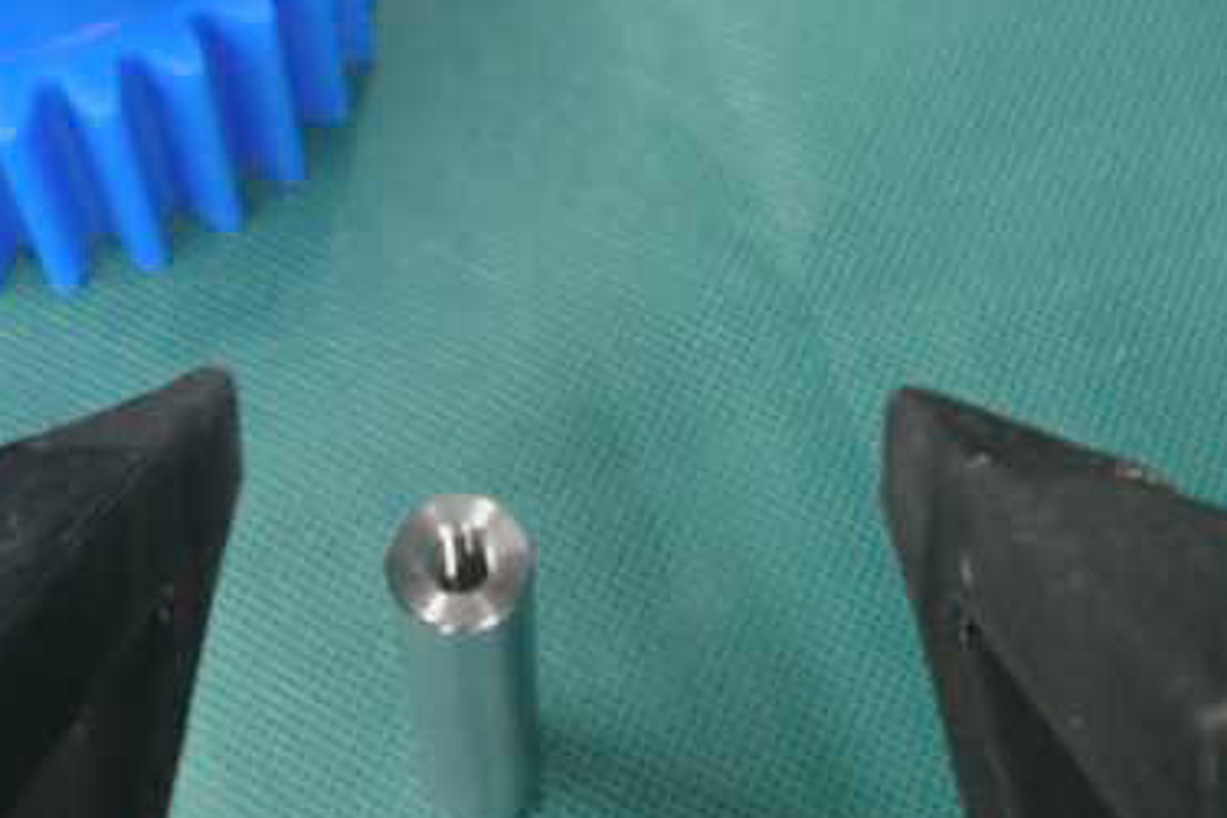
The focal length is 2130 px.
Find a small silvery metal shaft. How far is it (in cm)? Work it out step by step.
Location: (466, 659)
Edge pixels: (407, 660), (534, 660)
Size in pixels = 534 − 407 = 127 px
Physical size ≈ 1.1 cm
Depth = focal length × physical size ÷ size in pixels = 2130 × 1.1 ÷ 127 = 18.4 cm
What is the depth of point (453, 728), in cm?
18.3
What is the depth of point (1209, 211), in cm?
24.1
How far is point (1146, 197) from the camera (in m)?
0.242
